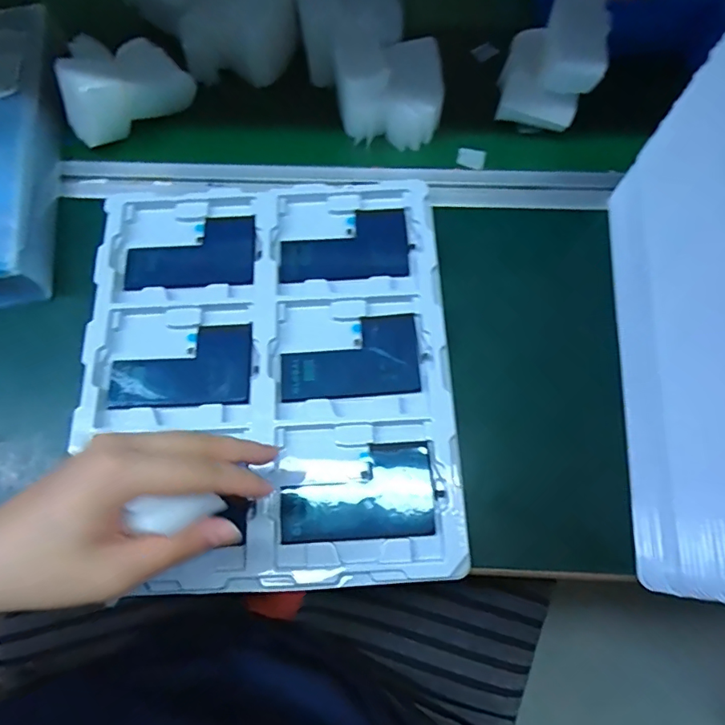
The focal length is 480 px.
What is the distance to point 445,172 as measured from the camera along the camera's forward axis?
17.19 inches

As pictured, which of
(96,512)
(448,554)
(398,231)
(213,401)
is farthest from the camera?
(398,231)

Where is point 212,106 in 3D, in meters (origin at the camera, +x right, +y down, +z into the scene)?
(-0.141, -0.241, 0.451)

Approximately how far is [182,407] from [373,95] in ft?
0.994

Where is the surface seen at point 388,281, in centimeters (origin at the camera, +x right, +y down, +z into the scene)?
(2.2, -6.7, 39.8)

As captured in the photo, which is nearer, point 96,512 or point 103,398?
point 96,512

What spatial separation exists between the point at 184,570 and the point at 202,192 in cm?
31.5

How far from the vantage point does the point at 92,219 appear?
0.421m

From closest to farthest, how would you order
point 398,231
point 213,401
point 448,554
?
1. point 448,554
2. point 213,401
3. point 398,231

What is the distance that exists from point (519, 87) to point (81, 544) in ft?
1.495

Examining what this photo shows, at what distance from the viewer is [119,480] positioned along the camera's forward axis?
225 mm

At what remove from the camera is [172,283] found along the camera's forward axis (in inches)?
15.97

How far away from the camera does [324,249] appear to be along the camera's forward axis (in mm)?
408

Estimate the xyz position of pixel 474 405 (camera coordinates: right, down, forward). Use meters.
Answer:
(0.102, 0.039, 0.439)

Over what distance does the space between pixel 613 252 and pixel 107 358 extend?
16.80 inches

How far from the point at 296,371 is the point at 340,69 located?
10.46 inches

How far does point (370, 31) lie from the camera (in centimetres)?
42.6

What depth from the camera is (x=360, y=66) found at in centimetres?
40.2

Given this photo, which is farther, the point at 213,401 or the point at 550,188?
the point at 550,188

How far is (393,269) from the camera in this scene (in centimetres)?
40.2

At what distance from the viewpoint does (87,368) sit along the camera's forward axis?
375 mm

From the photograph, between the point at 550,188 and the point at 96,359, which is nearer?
the point at 96,359

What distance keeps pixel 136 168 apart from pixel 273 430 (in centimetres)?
29.2
